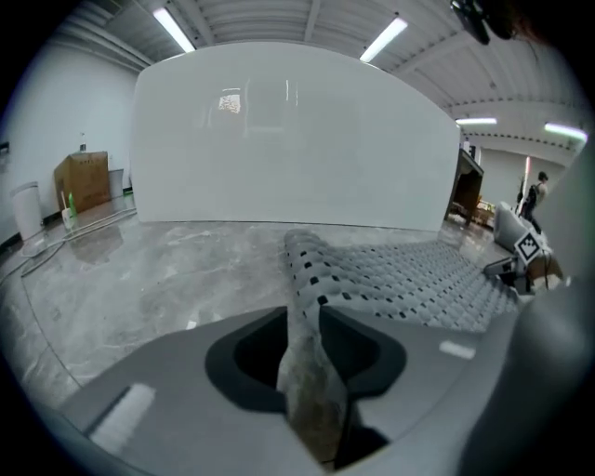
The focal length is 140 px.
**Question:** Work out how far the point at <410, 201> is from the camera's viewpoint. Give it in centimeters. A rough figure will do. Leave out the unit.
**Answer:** 45

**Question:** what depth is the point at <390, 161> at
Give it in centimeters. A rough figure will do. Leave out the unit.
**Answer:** 38

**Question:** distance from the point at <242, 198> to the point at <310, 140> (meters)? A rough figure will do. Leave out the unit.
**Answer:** 0.24

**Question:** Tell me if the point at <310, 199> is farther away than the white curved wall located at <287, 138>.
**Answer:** yes

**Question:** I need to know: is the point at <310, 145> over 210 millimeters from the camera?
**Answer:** yes

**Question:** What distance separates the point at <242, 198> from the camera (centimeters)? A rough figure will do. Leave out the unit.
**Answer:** 37

